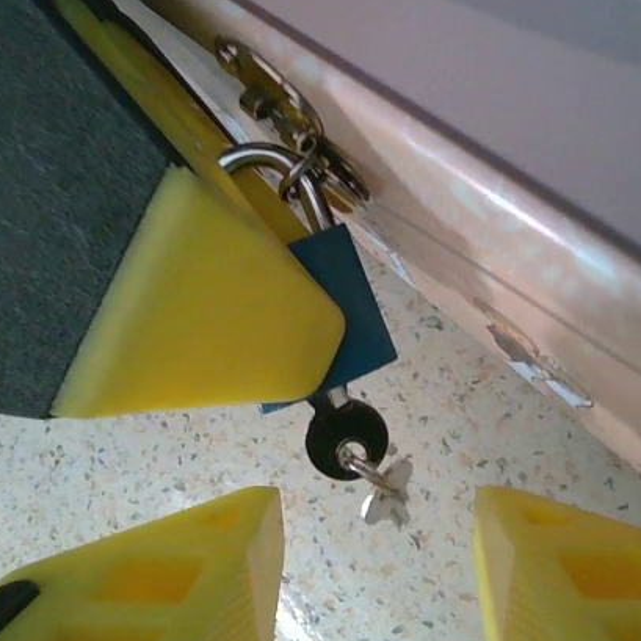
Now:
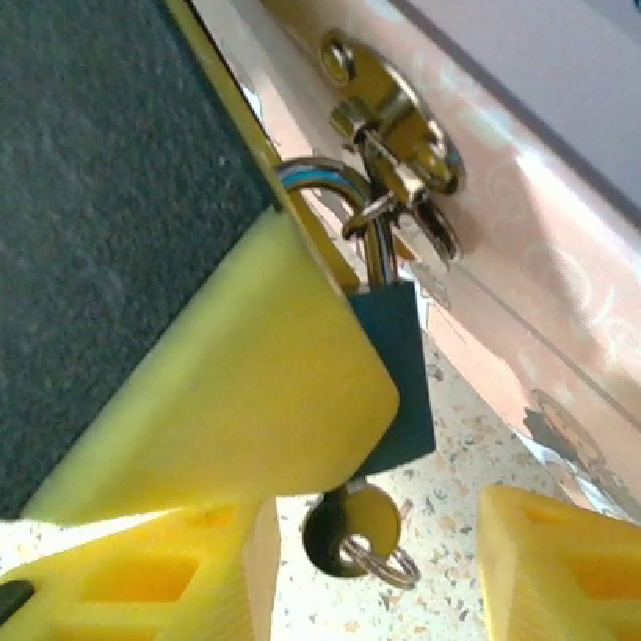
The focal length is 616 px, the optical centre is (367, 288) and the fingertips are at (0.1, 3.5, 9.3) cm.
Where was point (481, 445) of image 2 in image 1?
[487, 383]
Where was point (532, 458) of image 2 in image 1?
[535, 386]
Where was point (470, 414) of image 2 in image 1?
[473, 356]
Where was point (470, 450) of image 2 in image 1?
[477, 388]
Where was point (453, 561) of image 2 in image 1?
[473, 495]
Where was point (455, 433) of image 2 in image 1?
[461, 375]
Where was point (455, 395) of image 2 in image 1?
[456, 341]
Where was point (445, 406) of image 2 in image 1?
[449, 352]
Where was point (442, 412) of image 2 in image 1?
[447, 358]
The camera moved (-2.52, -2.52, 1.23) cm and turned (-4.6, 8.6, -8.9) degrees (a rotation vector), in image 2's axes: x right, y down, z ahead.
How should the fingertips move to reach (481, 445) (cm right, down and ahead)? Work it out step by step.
In image 1: (487, 383)
Lens distortion: small
Without the rotation = (487, 383) rotated by (4.6, -8.6, 8.9) degrees = (381, 342)
Disparity in y = 342 − 445 = -103 px
Pixels from centre = 342 − 288 = 54 px
Depth = (focal length × move down − pixels from centre × move ahead) ÷ disparity = (616 × (-2.52) − 54 × 1.23) ÷ (-103) = (-1552.32 − 66.42) ÷ (-103) = -1618.74 ÷ (-103) = 15.7 cm
Right of the camera = (x − centre x) × depth ÷ focal length = (481 − 367) × 15.7 ÷ 616 = 2.9 cm
Down from the camera = (y − centre y) × depth ÷ focal length = (445 − 288) × 15.7 ÷ 616 = 4.0 cm
Offset = (right, down, depth) − fingertips = (2.9, 4.0, 15.7) − (0.1, 3.5, 9.3) = (2.8, 0.5, 6.4) cm
Would the fingertips close on that exact spot? no
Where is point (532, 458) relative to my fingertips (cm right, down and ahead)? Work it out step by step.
In image 1: (535, 386)
Lens distortion: small
Without the rotation = (535, 386) rotated by (4.6, -8.6, 8.9) degrees = (425, 351)
Disparity in x = 425 − 532 = -107 px
Pixels from centre = 425 − 367 = 58 px
Depth = (focal length × move right − pixels from centre × move ahead) ÷ disparity = (616 × (-2.52) − 58 × 1.23) ÷ (-107) = (-1552.32 − 71.34) ÷ (-107) = -1623.66 ÷ (-107) = 15.2 cm
Right of the camera = (x − centre x) × depth ÷ focal length = (532 − 367) × 15.2 ÷ 616 = 4.1 cm
Down from the camera = (y − centre y) × depth ÷ focal length = (458 − 288) × 15.2 ÷ 616 = 4.2 cm
Offset = (right, down, depth) − fingertips = (4.1, 4.2, 15.2) − (0.1, 3.5, 9.3) = (4.0, 0.7, 5.9) cm
Would the fingertips close on that exact spot? no
